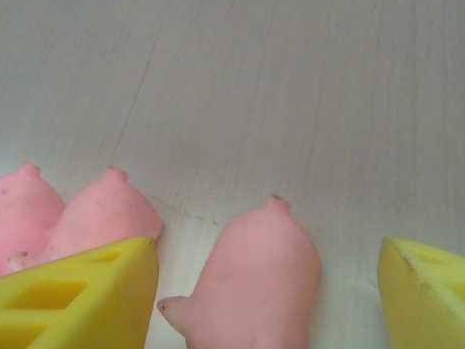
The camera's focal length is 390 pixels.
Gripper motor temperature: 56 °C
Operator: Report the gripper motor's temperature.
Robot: 56 °C
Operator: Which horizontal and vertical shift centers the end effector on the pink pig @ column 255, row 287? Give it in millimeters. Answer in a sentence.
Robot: The offset is 3 mm left and 2 mm down.
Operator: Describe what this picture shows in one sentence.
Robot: Several rounded pink objects with small nubs on top rest on a pale grey surface, with a gripper's yellow jaws at the lower edges.
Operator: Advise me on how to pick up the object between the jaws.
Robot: Close the jaws gently on both sides of its body, since it may be soft.
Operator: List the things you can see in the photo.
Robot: Pink rounded objects, yellow gripper jaws, pale grey surface
